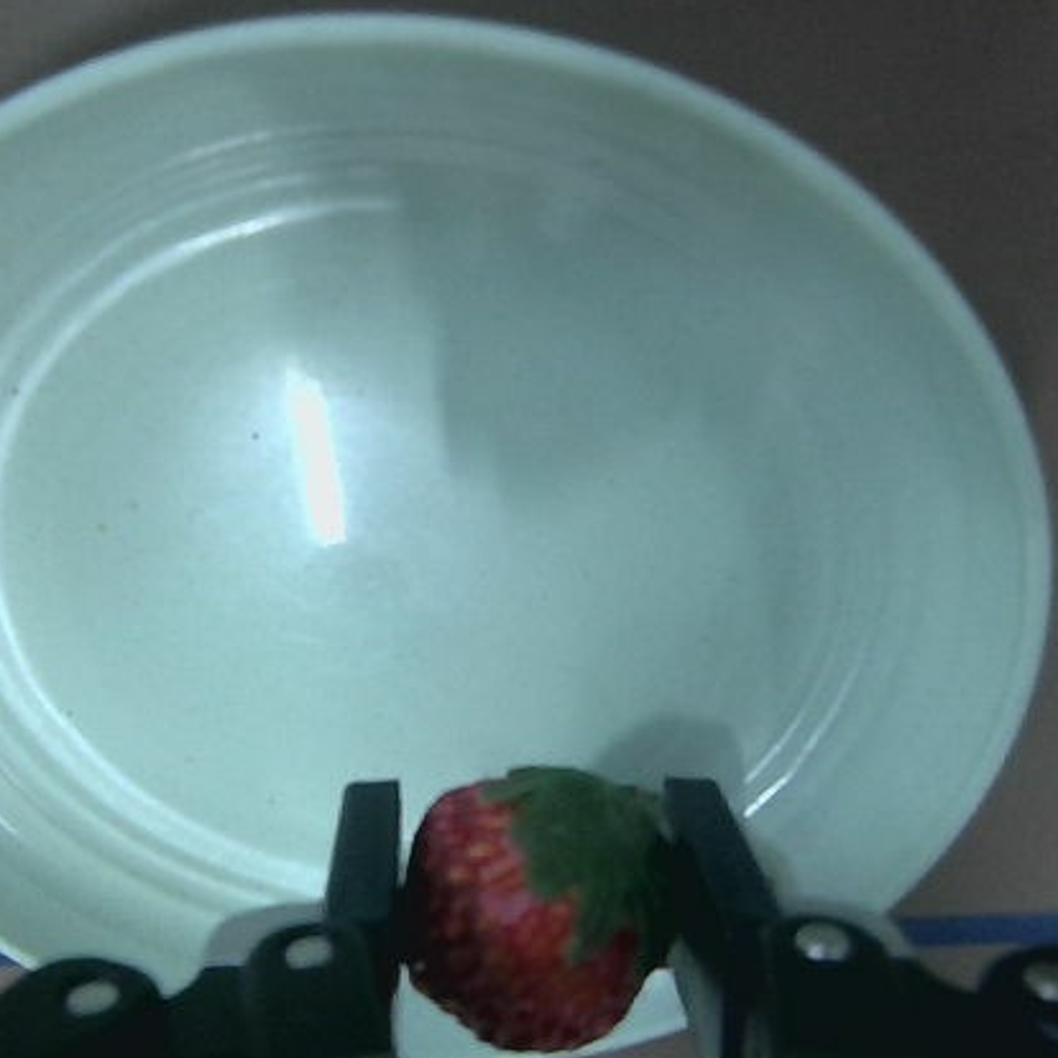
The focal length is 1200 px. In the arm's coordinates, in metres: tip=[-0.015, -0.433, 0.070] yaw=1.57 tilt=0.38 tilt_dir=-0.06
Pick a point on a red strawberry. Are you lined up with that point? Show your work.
Red strawberry: at (535, 903)
Spot straight below the gripper: (536, 850)
Error right in the picture ~ -0.001 m
Error up in the picture ~ 0.011 m, after correcting for the viewing angle (in raw pixels, the point is below the landing spot)
Picture right, in the arm's axes = (cos(yaw), sin(yaw)) = (cos(1.57), sin(1.57)) = (0.001, 1.000)
Picture up, in the arm's axes = (-sin(yaw), cos(yaw)) = (-1.000, 0.001)
Move = error right * picture right + error up * picture up = -0.001 * (0.001, 1.000) + 0.011 * (-1.000, 0.001) = (-0.011, -0.001) m
Target = tip + move = (-0.015, -0.433) + (-0.011, -0.001) = (-0.026, -0.434) m
Distance to move = sqrt((-0.011)**2 + (-0.001)**2) = 0.011 m
Lined up (within 0.02 m)? 0.011 < 0.02, so yes
